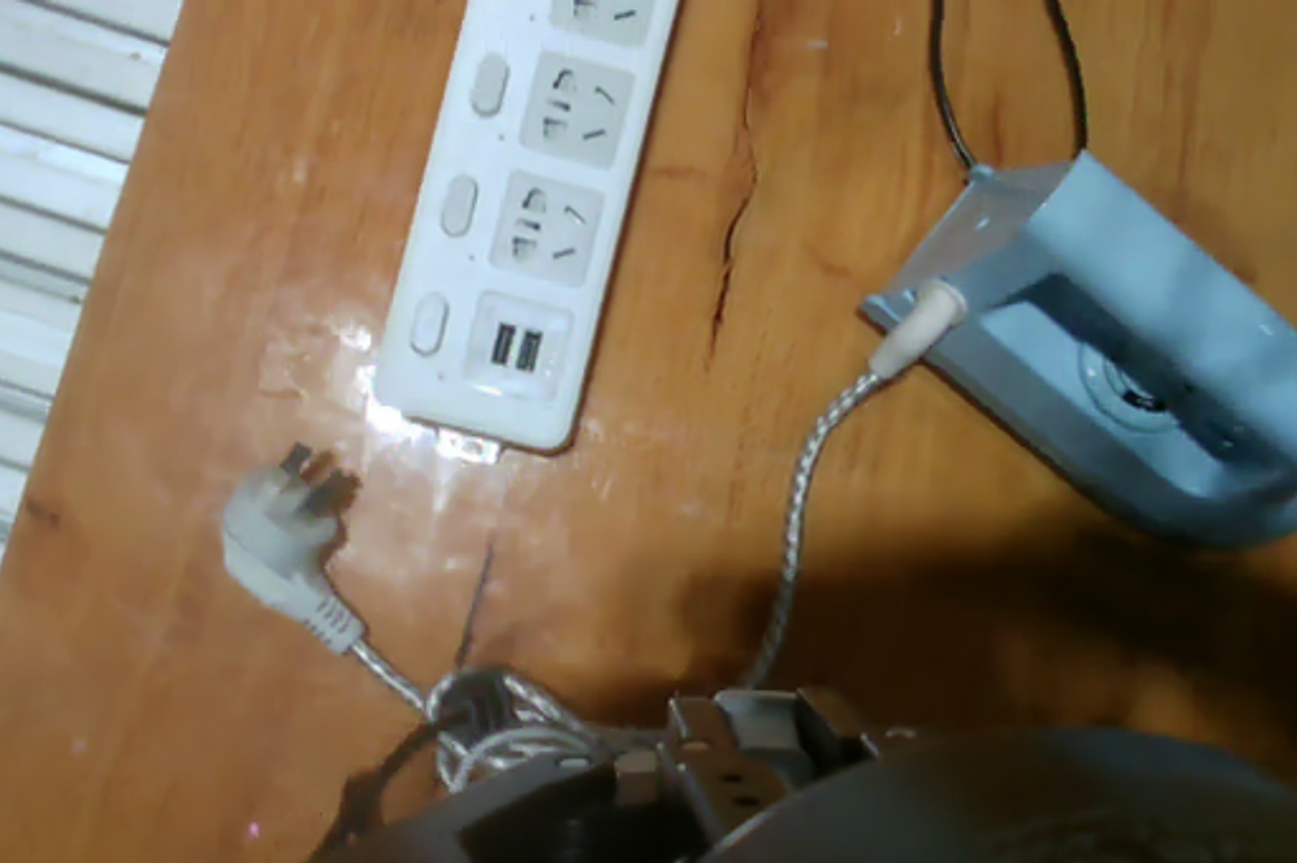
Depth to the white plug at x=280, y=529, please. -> Measured from the camera, the white plug at x=280, y=529 is 14.0 inches away.
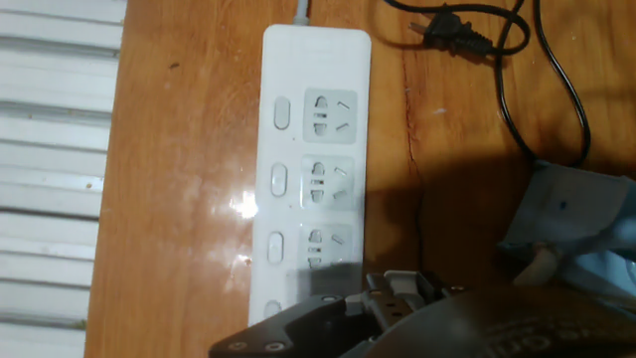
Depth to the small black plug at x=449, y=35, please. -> Measured from the camera, the small black plug at x=449, y=35 is 11.9 inches away.
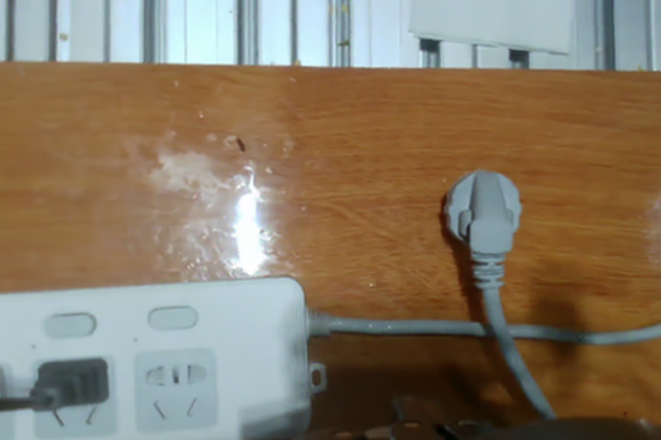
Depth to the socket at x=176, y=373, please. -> Measured from the camera, the socket at x=176, y=373 is 10.9 inches away.
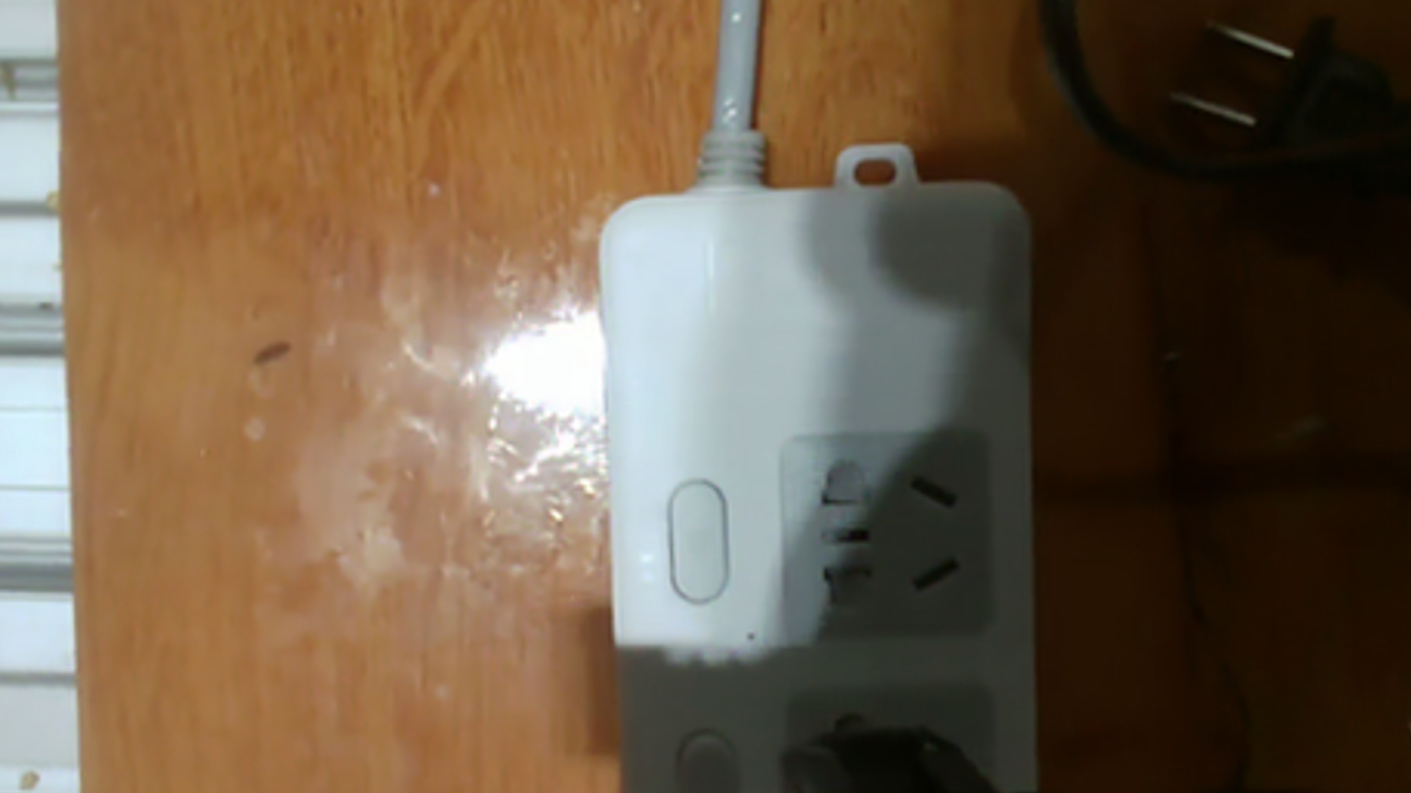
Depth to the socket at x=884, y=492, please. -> Measured from the camera, the socket at x=884, y=492 is 9.0 inches away.
